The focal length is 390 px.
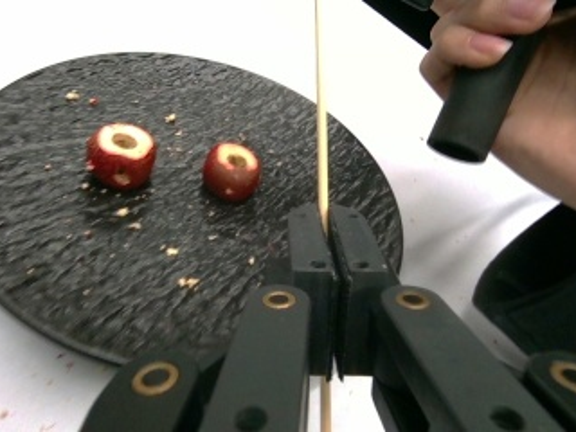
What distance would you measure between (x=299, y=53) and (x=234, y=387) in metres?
0.37

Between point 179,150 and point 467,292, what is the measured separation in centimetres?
18.1

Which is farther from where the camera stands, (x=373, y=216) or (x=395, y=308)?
(x=373, y=216)

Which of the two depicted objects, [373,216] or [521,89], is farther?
[373,216]

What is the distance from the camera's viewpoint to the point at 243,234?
0.617ft

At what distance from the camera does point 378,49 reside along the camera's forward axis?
1.448 feet

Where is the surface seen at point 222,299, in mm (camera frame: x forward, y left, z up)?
(157, 27, -34)

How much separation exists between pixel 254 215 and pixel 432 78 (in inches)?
4.08

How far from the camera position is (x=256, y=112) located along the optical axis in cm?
25.2

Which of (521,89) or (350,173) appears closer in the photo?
(521,89)

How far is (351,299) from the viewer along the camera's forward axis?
0.236ft

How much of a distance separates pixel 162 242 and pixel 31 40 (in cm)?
18.7

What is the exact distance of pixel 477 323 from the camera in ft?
0.69

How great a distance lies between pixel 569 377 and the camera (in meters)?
0.05

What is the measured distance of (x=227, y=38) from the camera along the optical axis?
1.118 feet

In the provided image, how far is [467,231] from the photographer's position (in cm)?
26.5

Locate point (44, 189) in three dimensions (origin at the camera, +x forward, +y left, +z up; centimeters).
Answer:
(16.2, 10.3, 1.1)
